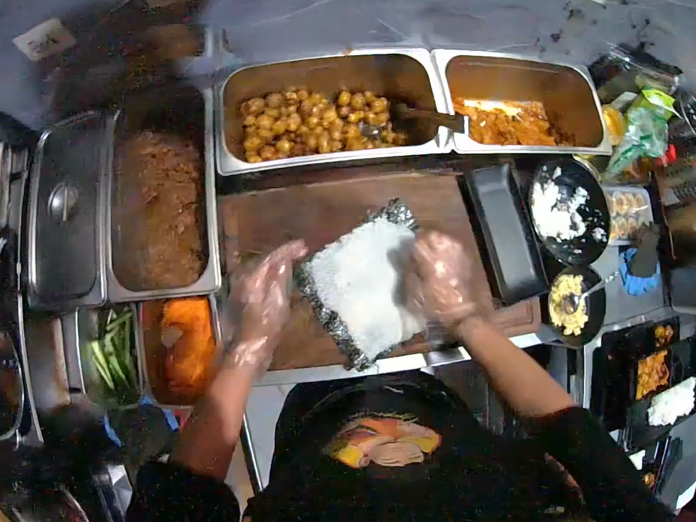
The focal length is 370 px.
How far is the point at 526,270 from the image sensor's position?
1.823ft

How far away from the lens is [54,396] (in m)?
0.46

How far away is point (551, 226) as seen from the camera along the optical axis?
600mm

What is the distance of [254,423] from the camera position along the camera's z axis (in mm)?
1106

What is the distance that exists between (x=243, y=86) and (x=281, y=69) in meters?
0.06

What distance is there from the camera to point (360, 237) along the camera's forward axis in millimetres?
563

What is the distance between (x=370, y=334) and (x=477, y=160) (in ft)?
1.06

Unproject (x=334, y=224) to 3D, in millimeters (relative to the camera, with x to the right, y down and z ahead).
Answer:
(-21, -55, 561)

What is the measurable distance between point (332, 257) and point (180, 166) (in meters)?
0.28

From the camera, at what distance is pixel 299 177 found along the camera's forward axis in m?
0.58

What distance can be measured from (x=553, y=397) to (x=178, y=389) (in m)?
0.55

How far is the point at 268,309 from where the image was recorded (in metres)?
0.41

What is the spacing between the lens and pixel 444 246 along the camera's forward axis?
1.637 feet

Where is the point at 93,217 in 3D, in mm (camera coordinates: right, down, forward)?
(-366, -64, 437)

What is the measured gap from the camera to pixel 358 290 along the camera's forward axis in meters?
0.55

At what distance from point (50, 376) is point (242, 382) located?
1.287 feet

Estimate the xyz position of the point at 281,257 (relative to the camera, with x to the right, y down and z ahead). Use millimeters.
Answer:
(-77, -4, 421)
